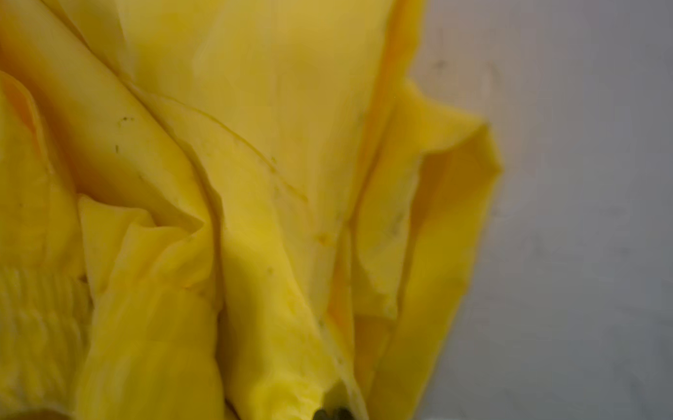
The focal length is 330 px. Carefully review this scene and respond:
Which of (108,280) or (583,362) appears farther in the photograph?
(108,280)

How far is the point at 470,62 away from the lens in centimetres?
5.3

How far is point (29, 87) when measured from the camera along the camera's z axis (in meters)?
0.12

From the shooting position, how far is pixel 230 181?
0.09 meters

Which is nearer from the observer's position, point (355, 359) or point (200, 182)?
point (355, 359)

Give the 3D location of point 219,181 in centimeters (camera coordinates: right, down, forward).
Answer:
(-3.5, -0.7, 9.7)

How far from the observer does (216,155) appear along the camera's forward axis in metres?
0.10

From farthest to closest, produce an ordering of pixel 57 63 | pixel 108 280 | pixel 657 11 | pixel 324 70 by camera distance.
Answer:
pixel 57 63 → pixel 108 280 → pixel 324 70 → pixel 657 11

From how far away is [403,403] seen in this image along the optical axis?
76 mm

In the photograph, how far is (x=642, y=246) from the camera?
0.04 m

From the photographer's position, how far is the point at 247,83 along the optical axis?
79 mm

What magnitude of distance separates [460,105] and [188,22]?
0.247ft

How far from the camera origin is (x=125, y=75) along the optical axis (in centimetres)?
11.6

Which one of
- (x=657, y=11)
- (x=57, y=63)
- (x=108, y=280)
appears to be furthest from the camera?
(x=57, y=63)

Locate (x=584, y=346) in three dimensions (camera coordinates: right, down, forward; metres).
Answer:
(0.038, 0.020, 0.050)

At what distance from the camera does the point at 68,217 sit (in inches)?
4.22

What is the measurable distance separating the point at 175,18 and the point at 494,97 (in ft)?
0.28

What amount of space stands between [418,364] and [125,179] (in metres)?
0.11

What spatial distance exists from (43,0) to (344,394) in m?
0.17

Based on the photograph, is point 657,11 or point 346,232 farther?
point 346,232

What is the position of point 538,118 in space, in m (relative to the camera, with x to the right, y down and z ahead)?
(0.029, -0.012, 0.049)

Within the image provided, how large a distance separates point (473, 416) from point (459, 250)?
1.30 inches

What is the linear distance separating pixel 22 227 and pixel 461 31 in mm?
128
